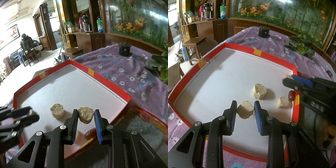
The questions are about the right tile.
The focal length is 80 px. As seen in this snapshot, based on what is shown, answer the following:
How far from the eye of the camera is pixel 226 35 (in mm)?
1214

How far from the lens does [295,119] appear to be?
0.13m

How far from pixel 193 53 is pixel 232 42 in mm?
1433

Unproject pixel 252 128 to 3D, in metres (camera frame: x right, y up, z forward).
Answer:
(0.003, -0.080, 0.129)

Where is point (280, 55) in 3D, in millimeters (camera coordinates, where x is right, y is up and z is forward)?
(123, 116, 305)

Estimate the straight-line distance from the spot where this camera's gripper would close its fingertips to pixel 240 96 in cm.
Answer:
3.7

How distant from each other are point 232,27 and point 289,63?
4.289 feet

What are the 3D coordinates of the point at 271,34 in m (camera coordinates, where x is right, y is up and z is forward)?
(0.149, 0.354, 0.481)

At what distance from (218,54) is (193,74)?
0.363 ft

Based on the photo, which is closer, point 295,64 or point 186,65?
point 295,64

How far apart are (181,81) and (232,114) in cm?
15.3

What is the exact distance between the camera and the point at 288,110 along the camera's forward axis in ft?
0.53

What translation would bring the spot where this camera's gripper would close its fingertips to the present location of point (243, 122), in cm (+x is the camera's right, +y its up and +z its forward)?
(-0.2, -3.5, 0.3)

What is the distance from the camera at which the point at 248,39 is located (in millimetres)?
351

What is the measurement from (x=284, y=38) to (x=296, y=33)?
0.83 m

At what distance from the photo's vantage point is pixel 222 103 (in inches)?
5.79

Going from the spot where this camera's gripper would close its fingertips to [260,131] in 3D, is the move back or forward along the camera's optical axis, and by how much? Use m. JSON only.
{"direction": "back", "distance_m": 0.063}

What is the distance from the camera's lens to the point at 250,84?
0.609ft

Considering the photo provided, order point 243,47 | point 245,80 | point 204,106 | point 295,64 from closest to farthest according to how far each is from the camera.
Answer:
point 204,106
point 245,80
point 243,47
point 295,64

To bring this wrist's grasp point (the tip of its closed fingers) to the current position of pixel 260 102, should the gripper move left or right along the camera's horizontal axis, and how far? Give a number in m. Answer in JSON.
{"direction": "right", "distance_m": 0.028}

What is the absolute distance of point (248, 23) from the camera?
0.98m

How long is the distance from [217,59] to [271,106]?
20.1cm

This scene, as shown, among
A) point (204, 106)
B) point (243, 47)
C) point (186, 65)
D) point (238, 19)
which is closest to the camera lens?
point (204, 106)

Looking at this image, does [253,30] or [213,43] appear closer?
[253,30]

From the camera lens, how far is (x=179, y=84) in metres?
0.12

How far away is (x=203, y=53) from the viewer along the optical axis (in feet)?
2.83

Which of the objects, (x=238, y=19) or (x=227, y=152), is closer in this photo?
(x=227, y=152)
